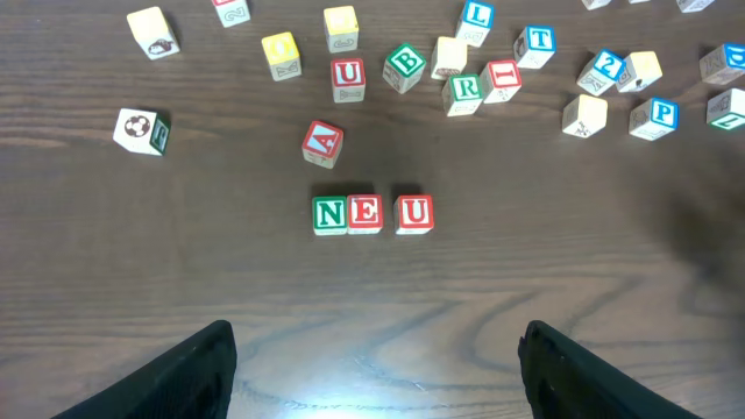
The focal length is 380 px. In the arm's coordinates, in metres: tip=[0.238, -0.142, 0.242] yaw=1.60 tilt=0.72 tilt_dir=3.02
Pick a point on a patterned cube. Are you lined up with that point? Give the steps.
Patterned cube: at (653, 121)
Spot straight below the gripper: (336, 318)
Offset right in the image ≈ 0.314 m
Offset up in the image ≈ 0.196 m
Image right, in the arm's axes = (cos(yaw), sin(yaw)) = (cos(1.60), sin(1.60)) = (-0.029, 1.000)
Image up, in the arm's axes = (-sin(yaw), cos(yaw)) = (-1.000, -0.029)
Move = offset right × image right + offset up × image up = 0.314 × (-0.029, 1.000) + 0.196 × (-1.000, -0.029) = (-0.205, 0.308) m
Target = tip + move = (0.238, -0.142) + (-0.205, 0.308) = (0.033, 0.166) m
Length of the move = √((-0.205)² + 0.308²) = 0.370 m
Lined up (within 0.02 m)? 0.370 ≥ 0.02, so no
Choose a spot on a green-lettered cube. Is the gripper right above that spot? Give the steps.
Green-lettered cube: at (330, 205)
Spot straight below the gripper: (336, 318)
Offset right in the image ≈ -0.011 m
Offset up in the image ≈ 0.095 m
Image right, in the arm's axes = (cos(yaw), sin(yaw)) = (cos(1.60), sin(1.60)) = (-0.029, 1.000)
Image up, in the arm's axes = (-sin(yaw), cos(yaw)) = (-1.000, -0.029)
Move = offset right × image right + offset up × image up = -0.011 × (-0.029, 1.000) + 0.095 × (-1.000, -0.029) = (-0.095, -0.014) m
Target = tip + move = (0.238, -0.142) + (-0.095, -0.014) = (0.143, -0.156) m
Length of the move = √((-0.095)² + (-0.014)²) = 0.096 m
Lined up (within 0.02 m)? 0.096 ≥ 0.02, so no
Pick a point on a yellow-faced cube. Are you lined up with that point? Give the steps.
Yellow-faced cube: at (281, 48)
Spot straight below the gripper: (336, 318)
Offset right in the image ≈ -0.064 m
Offset up in the image ≈ 0.246 m
Image right, in the arm's axes = (cos(yaw), sin(yaw)) = (cos(1.60), sin(1.60)) = (-0.029, 1.000)
Image up, in the arm's axes = (-sin(yaw), cos(yaw)) = (-1.000, -0.029)
Move = offset right × image right + offset up × image up = -0.064 × (-0.029, 1.000) + 0.246 × (-1.000, -0.029) = (-0.244, -0.071) m
Target = tip + move = (0.238, -0.142) + (-0.244, -0.071) = (-0.006, -0.213) m
Length of the move = √((-0.244)² + (-0.071)²) = 0.254 m
Lined up (within 0.02 m)? 0.254 ≥ 0.02, so no
